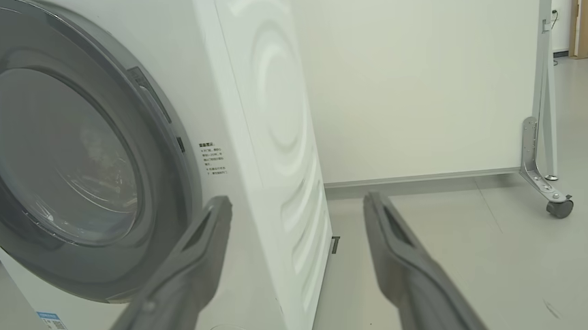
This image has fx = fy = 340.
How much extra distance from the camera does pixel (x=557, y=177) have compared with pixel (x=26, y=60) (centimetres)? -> 59.7 cm
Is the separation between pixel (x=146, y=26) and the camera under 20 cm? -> no
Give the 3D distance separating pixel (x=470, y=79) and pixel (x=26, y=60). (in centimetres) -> 100.1 cm
